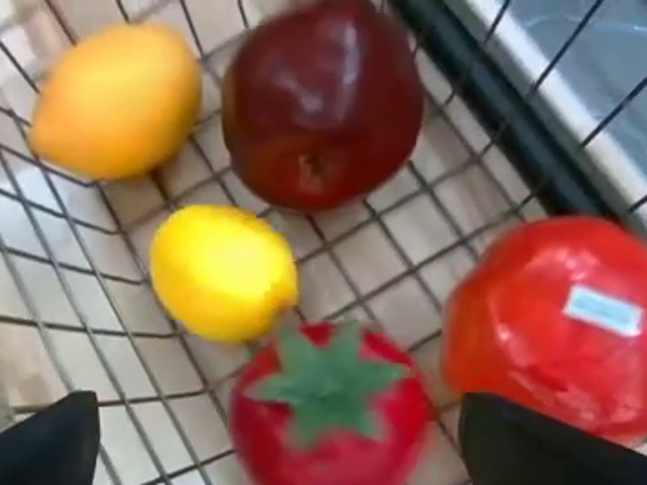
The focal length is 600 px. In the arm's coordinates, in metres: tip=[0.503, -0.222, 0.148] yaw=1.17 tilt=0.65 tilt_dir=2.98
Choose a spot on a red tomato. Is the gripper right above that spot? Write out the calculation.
Red tomato: at (331, 422)
Where the gripper would land: (319, 450)
Error right in the image ~ 0.004 m
Error up in the image ~ 0.008 m
Image right, in the arm's axes = (cos(yaw), sin(yaw)) = (cos(1.17), sin(1.17)) = (0.390, 0.921)
Image up, in the arm's axes = (-sin(yaw), cos(yaw)) = (-0.921, 0.390)
Move = error right * image right + error up * image up = 0.004 * (0.390, 0.921) + 0.008 * (-0.921, 0.390) = (-0.006, 0.007) m
Goal = tip + move = (0.503, -0.222) + (-0.006, 0.007) = (0.497, -0.215) m
Distance to move = sqrt((-0.006)**2 + 0.007**2) = 0.009 m
Lined up (within 0.02 m)? 0.009 < 0.02, so yes
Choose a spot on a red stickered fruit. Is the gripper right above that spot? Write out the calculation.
Red stickered fruit: at (577, 327)
Where the gripper would land: (319, 450)
Error right in the image ~ 0.080 m
Error up in the image ~ 0.035 m
Image right, in the arm's axes = (cos(yaw), sin(yaw)) = (cos(1.17), sin(1.17)) = (0.390, 0.921)
Image up, in the arm's axes = (-sin(yaw), cos(yaw)) = (-0.921, 0.390)
Move = error right * image right + error up * image up = 0.080 * (0.390, 0.921) + 0.035 * (-0.921, 0.390) = (-0.001, 0.087) m
Goal = tip + move = (0.503, -0.222) + (-0.001, 0.087) = (0.502, -0.135) m
Distance to move = sqrt((-0.001)**2 + 0.087**2) = 0.087 m
Lined up (within 0.02 m)? 0.087 >= 0.02, so no
